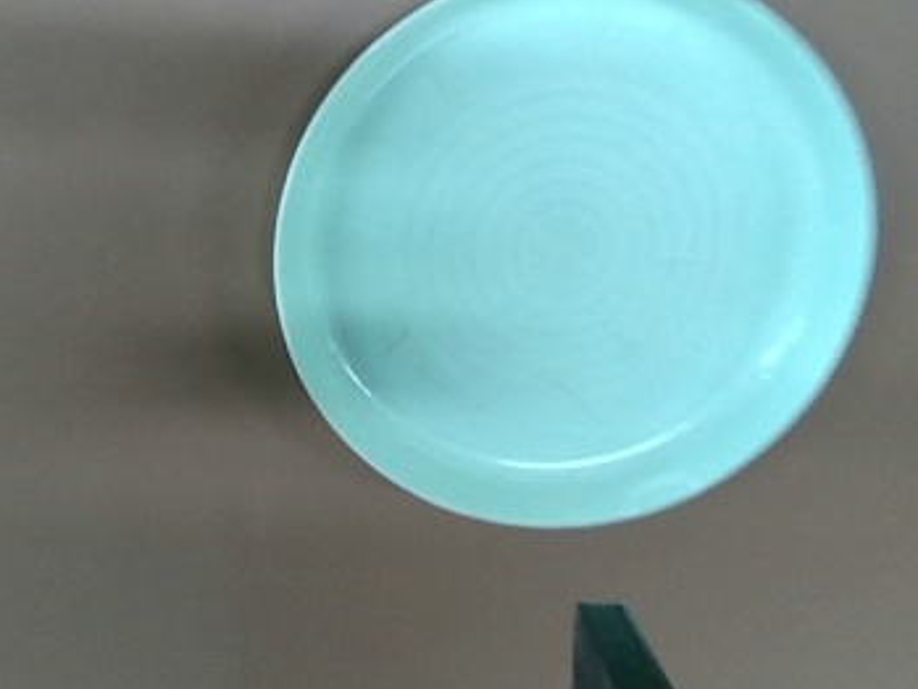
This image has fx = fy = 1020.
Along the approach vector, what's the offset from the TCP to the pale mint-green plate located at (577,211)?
16.6 centimetres.
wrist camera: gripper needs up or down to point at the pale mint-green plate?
Shift up, then it points at the pale mint-green plate.
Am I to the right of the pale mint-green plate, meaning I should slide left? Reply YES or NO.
NO
